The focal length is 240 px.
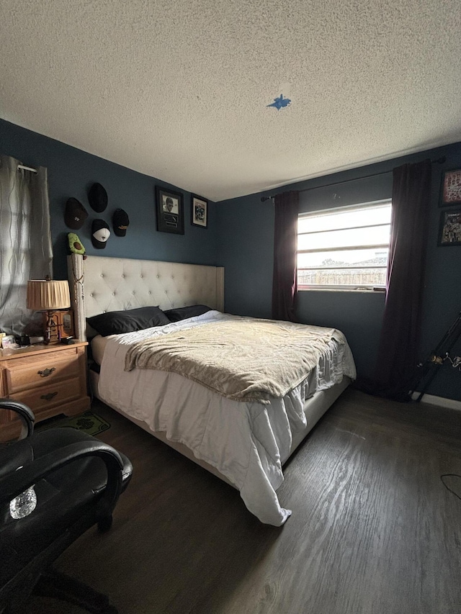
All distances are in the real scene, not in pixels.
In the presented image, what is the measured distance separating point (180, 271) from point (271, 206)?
1579 mm

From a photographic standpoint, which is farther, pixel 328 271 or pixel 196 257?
pixel 196 257

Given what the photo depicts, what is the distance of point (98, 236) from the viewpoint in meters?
2.52

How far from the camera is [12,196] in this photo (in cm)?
196

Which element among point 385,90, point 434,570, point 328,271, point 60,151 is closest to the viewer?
point 434,570

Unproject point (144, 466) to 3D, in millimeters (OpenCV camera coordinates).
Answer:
(-567, 1049, 1600)

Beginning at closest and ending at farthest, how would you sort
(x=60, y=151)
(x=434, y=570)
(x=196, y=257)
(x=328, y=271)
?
(x=434, y=570)
(x=60, y=151)
(x=328, y=271)
(x=196, y=257)

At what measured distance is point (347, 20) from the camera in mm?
1169

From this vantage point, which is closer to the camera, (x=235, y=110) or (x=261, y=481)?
(x=261, y=481)

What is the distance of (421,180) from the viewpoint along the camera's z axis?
91.4 inches

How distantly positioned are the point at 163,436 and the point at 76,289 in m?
1.48

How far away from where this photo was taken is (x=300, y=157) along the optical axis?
2.52m

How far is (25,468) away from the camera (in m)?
0.65

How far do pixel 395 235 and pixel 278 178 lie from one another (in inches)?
59.9

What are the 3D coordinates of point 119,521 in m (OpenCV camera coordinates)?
(-0.57, 1.09, 1.23)

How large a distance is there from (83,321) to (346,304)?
111 inches

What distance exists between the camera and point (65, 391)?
206 centimetres

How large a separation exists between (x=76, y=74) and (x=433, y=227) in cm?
310

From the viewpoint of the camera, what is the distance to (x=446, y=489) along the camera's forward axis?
143 cm

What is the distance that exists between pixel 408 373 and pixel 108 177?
378cm

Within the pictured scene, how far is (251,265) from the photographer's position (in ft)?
12.1

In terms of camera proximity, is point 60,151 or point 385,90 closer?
point 385,90

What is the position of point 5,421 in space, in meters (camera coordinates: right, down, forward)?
(-1.61, 0.82, 1.73)
